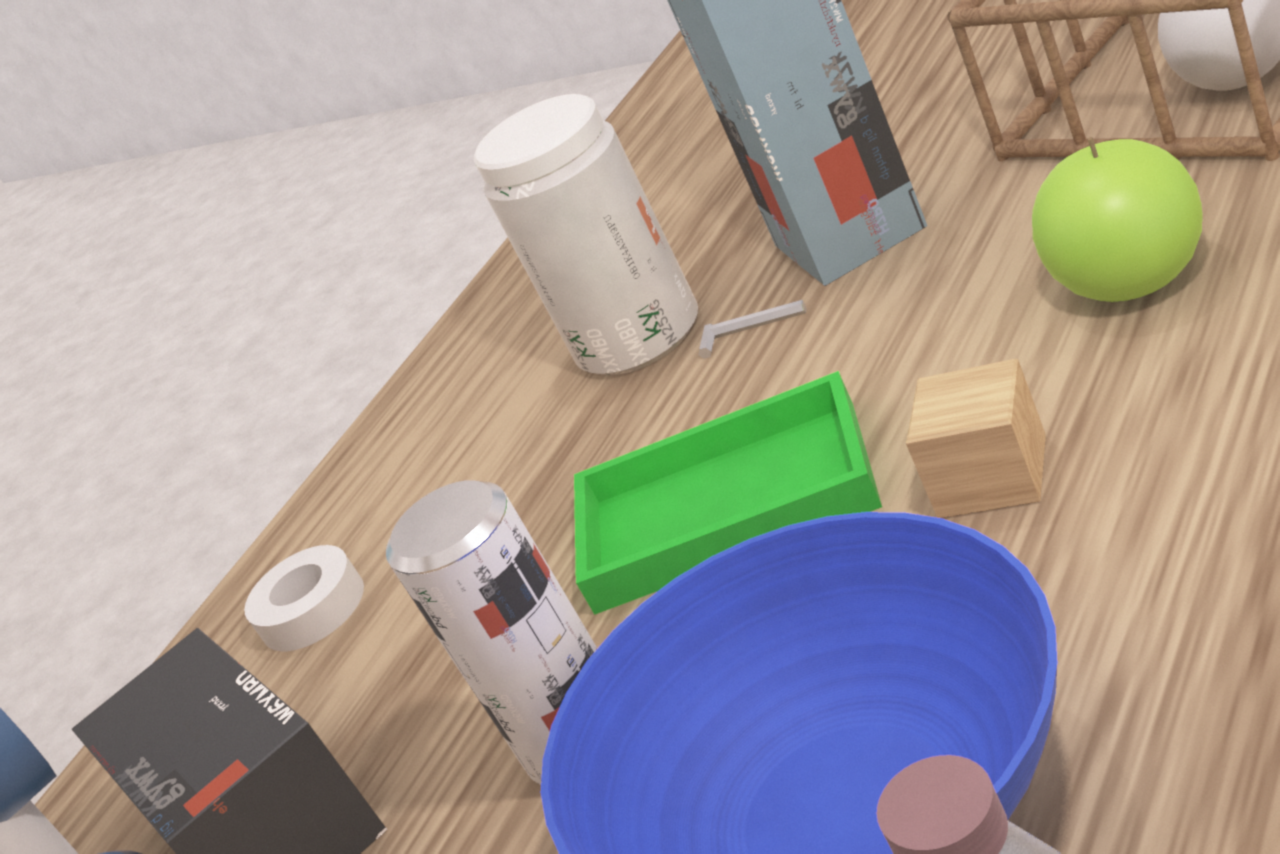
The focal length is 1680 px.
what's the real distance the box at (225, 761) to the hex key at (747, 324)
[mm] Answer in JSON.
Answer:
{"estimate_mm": 392}
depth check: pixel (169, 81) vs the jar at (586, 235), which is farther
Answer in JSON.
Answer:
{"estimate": "pixel (169, 81)"}
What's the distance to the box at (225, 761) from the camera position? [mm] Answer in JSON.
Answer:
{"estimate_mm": 705}
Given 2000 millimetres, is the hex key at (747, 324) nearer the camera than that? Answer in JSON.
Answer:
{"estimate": true}
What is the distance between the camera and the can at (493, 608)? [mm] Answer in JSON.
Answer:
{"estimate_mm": 654}
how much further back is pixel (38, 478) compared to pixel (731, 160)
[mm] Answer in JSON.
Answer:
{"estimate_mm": 2240}
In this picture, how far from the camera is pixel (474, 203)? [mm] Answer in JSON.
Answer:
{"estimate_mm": 3575}
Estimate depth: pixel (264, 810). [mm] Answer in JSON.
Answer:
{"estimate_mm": 701}
